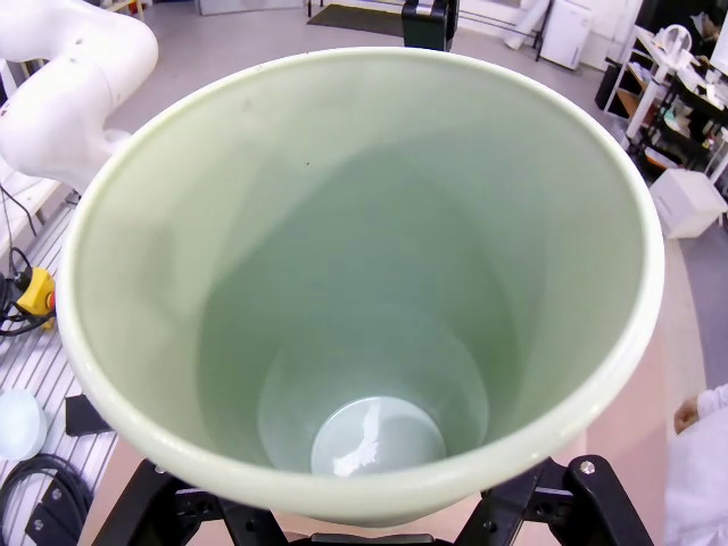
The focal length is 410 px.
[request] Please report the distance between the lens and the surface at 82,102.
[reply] 33.7 cm
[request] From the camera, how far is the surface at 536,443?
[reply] 4.9 cm
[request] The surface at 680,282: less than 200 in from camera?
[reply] yep
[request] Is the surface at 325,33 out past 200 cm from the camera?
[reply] yep
